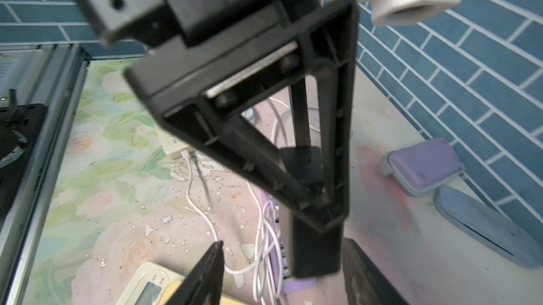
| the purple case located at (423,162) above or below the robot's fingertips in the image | above |
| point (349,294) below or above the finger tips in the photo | below |
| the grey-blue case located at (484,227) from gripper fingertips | 17.2 inches |
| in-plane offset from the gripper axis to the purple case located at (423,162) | right by 10.7 inches / down by 4.9 inches |
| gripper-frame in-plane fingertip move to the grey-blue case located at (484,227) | right by 13.7 inches / down by 7.7 inches |
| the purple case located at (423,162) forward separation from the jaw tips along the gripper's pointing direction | 10.1 inches |
